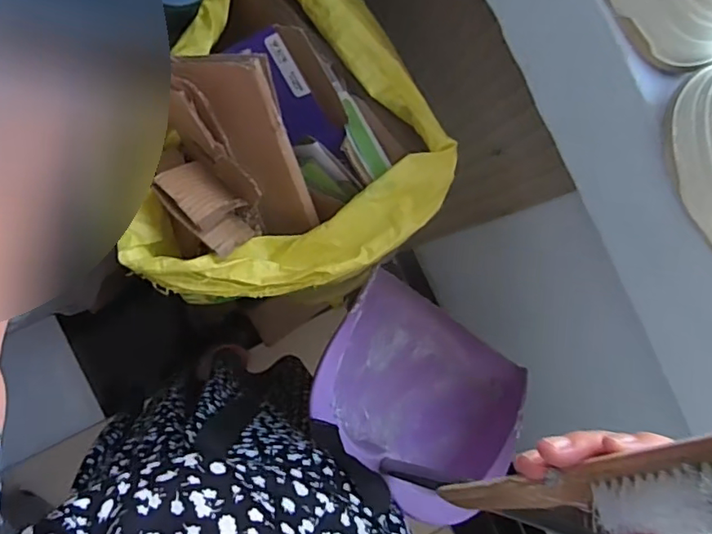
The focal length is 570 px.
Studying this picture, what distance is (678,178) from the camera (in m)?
0.432

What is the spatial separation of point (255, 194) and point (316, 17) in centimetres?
20.0

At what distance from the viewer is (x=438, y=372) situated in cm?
78.8

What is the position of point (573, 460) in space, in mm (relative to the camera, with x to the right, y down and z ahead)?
(97, 88, 263)

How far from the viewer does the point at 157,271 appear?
565 millimetres

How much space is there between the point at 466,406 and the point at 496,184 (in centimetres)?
31.9

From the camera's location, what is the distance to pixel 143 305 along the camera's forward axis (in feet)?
6.442

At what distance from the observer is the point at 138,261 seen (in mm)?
565

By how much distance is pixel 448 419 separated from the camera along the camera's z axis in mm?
779

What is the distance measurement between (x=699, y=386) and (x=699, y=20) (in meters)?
0.316

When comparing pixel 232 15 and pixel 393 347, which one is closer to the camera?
pixel 232 15

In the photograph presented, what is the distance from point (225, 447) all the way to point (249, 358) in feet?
2.676

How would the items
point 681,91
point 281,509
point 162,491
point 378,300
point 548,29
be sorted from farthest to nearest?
point 378,300, point 548,29, point 681,91, point 281,509, point 162,491

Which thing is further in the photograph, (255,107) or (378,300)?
(378,300)

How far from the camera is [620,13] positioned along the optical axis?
1.441 ft

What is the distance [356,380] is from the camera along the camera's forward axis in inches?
29.09

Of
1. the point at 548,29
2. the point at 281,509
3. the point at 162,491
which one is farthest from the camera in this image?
the point at 548,29

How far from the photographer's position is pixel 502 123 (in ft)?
2.484

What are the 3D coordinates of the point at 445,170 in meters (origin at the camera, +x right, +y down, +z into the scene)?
(0.088, -0.098, 0.590)

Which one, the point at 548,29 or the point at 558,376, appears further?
the point at 558,376

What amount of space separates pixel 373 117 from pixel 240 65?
0.166m

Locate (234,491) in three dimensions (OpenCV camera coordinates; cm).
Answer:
(-6.8, 12.3, 30.6)

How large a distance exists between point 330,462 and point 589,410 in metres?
0.405
